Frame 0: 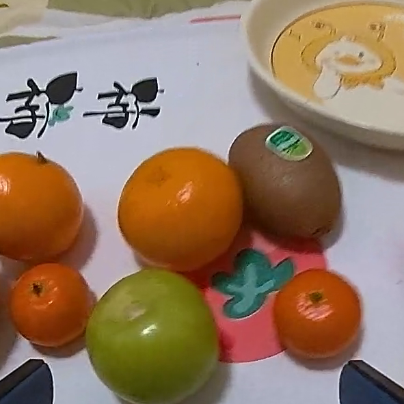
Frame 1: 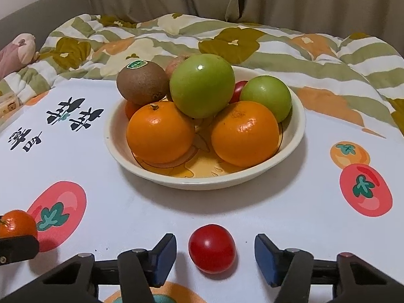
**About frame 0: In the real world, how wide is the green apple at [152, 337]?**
5.1 centimetres

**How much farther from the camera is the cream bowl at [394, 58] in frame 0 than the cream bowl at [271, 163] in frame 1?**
12.6 centimetres

